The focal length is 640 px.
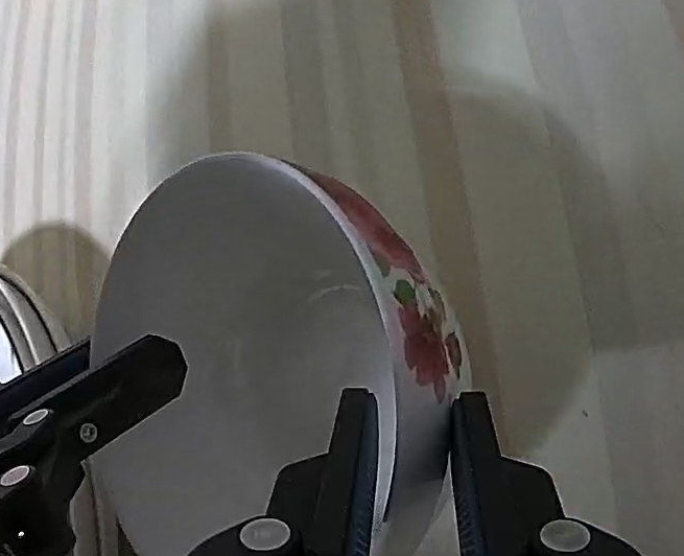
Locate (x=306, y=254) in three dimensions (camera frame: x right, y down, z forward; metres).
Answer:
(-0.010, -0.006, 0.175)

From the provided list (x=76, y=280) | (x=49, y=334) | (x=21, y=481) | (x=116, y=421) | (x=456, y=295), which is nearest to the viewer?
(x=21, y=481)

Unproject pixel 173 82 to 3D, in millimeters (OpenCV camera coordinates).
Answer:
(-70, -79, 250)

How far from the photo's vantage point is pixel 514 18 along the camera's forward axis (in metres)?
0.169

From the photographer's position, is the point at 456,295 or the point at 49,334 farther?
the point at 49,334

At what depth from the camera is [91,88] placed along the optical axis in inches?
11.27

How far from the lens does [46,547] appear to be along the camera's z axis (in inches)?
4.22

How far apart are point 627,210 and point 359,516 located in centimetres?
10.6

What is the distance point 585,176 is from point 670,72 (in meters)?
0.036

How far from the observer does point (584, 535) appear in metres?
0.074

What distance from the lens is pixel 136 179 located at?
25.9 cm

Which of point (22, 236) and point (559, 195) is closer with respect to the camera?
point (559, 195)

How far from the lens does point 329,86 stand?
20.4cm

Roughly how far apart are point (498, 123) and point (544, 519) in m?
0.119

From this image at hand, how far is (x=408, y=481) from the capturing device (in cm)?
10.7

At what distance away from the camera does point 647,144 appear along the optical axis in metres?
0.147

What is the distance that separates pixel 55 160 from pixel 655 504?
0.295m

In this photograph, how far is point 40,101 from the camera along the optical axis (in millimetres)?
315

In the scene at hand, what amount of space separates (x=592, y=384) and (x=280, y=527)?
0.102 metres

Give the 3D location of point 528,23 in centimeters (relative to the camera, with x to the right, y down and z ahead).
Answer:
(5.2, -7.2, 16.7)

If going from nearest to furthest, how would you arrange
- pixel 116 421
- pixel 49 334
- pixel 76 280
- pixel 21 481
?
pixel 21 481
pixel 116 421
pixel 49 334
pixel 76 280

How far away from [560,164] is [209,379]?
4.51 inches
